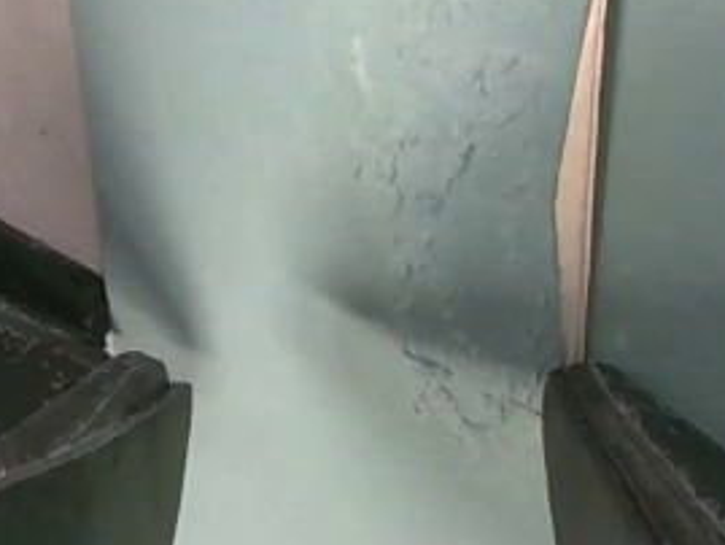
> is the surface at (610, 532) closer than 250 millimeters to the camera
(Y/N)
Y
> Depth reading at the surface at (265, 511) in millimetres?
203
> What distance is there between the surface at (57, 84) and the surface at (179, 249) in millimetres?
33
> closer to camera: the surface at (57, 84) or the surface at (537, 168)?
surface at (537, 168)
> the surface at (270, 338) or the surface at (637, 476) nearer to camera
surface at (637, 476)
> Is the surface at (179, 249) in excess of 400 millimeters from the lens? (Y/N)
N
